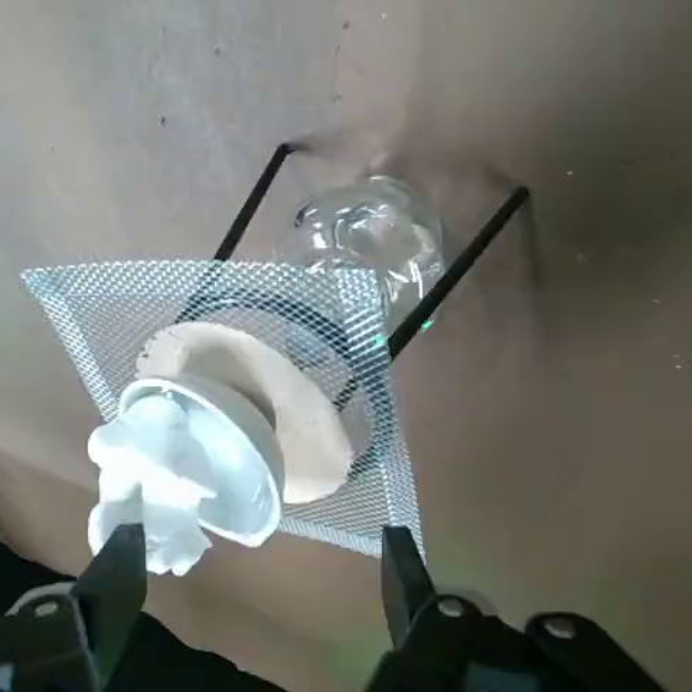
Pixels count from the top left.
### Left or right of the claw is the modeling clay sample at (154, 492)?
In this image, the modeling clay sample at (154, 492) sits on the gripper's left.

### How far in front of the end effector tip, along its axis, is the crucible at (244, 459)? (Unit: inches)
The gripper's remaining advance to be level with the crucible at (244, 459) is 0.3 inches.

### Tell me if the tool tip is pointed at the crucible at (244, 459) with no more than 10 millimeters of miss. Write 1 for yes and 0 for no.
0

